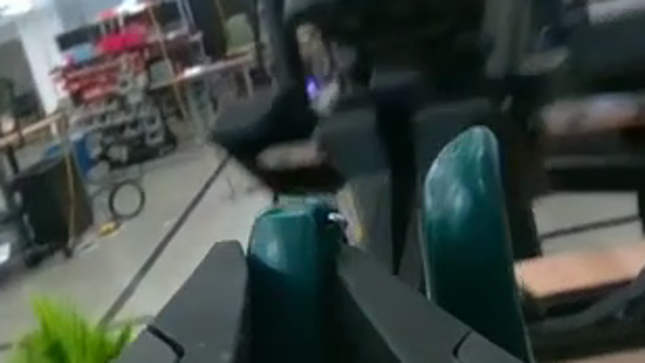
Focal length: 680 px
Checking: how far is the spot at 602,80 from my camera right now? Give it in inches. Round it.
~9 in
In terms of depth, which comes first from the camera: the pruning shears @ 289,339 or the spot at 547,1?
the pruning shears @ 289,339
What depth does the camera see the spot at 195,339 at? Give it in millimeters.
~72 mm
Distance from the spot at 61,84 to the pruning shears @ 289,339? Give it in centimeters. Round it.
~555 cm
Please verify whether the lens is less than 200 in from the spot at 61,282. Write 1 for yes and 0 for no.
1
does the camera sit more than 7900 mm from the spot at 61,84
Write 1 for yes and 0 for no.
0
